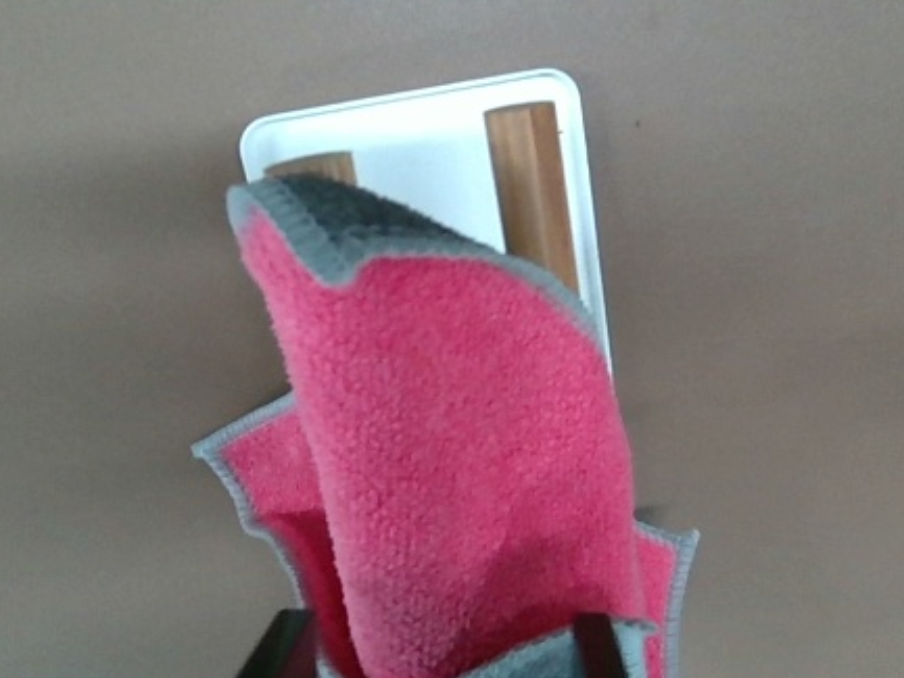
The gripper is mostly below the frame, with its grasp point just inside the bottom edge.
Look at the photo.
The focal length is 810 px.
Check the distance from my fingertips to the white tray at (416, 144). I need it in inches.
6.2
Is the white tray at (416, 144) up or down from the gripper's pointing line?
up
